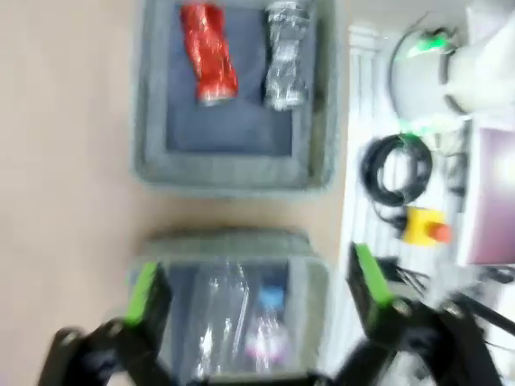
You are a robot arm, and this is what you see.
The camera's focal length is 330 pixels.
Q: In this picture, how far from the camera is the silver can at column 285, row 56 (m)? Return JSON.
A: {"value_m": 0.365}
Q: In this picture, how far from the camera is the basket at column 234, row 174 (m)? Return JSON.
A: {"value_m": 0.400}
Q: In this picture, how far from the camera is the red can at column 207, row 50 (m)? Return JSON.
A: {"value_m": 0.349}
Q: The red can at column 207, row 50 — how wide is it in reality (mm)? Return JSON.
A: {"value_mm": 48}
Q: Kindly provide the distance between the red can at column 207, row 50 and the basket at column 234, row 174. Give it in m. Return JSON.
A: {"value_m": 0.151}
